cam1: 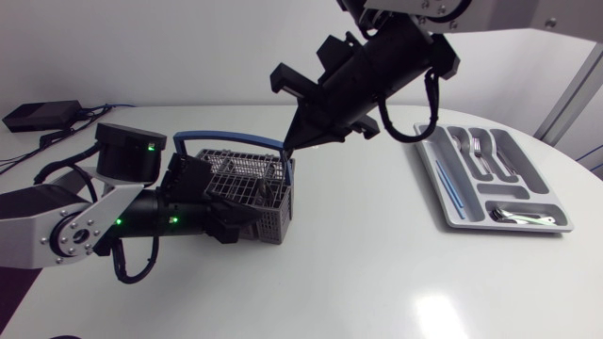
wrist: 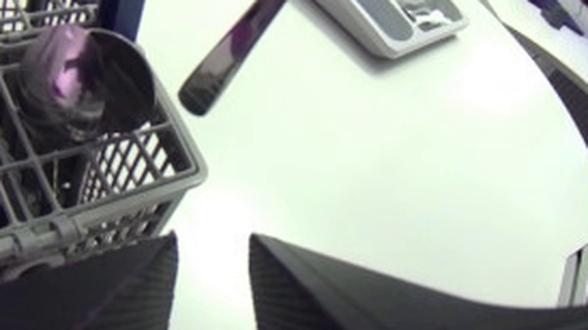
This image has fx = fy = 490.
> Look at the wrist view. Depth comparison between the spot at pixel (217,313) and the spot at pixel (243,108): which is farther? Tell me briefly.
Farther: the spot at pixel (243,108)
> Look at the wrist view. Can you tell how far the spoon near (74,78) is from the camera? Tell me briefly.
12.5 cm or so.
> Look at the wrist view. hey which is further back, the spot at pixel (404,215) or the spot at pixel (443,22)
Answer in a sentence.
The spot at pixel (443,22) is further away.
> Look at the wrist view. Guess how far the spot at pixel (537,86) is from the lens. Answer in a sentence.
The camera is 76.4 cm from the spot at pixel (537,86).
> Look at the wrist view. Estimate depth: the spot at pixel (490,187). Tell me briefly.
Roughly 47.6 cm.
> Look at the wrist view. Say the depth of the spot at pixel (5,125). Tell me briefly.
12.9 cm or so.
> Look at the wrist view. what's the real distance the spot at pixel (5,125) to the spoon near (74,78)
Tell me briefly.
Best guess: 2.9 cm.
